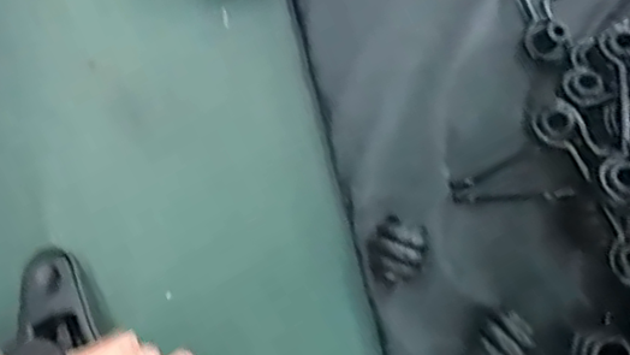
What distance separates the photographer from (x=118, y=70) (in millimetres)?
646

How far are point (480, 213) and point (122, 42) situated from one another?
0.358 meters

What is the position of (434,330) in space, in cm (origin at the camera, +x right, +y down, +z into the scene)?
(9.8, 12.7, 62.5)

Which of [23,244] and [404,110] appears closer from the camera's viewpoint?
[23,244]

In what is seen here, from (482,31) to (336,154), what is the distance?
0.183 meters

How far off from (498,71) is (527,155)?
0.095 metres

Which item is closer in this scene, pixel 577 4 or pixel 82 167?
pixel 82 167

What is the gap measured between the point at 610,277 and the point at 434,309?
0.170m

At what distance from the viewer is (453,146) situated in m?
0.662

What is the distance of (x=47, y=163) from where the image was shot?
0.617m

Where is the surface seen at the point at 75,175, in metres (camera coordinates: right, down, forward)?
(-0.210, -0.002, 0.618)

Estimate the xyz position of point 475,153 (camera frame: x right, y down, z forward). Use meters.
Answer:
(0.142, -0.022, 0.664)

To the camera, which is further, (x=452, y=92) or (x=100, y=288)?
(x=452, y=92)

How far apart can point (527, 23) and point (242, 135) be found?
0.285m

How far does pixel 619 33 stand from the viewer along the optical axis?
63.1 centimetres

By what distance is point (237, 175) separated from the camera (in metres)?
0.634

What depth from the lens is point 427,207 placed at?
649mm

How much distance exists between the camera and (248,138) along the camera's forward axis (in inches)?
25.15

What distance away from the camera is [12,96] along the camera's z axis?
2.069 ft

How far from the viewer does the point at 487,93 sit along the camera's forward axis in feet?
2.220

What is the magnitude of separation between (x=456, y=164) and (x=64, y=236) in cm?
34.9
